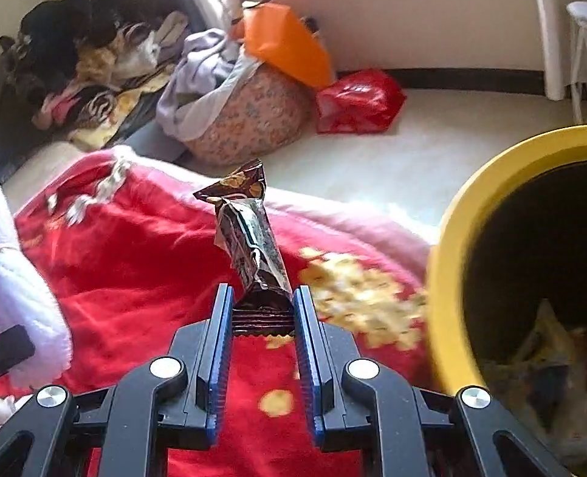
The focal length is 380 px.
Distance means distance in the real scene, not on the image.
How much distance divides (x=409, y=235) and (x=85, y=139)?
1.600m

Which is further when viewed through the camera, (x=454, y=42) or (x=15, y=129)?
(x=15, y=129)

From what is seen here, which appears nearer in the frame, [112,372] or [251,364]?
[251,364]

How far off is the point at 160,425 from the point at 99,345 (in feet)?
0.848

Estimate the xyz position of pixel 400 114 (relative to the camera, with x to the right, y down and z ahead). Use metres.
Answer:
(0.421, -0.469, 1.346)

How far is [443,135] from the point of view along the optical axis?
3.804ft

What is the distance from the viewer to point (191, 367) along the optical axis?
82mm

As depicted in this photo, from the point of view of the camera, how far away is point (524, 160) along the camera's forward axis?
23.2cm

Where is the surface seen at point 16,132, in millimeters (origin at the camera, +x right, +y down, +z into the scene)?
(-1567, -574, 1622)

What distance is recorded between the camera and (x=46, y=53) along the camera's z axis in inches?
50.79

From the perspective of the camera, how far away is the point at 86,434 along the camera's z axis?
0.063 meters

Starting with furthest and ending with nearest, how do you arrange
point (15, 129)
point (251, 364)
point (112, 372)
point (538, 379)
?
1. point (15, 129)
2. point (538, 379)
3. point (112, 372)
4. point (251, 364)

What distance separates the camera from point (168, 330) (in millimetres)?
273

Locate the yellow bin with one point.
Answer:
[460, 231]

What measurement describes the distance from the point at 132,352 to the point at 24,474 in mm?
240

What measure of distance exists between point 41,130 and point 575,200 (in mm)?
2239

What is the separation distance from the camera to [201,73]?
4.333 feet

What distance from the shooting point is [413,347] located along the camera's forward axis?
0.214 metres

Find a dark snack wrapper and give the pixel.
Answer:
[251,243]
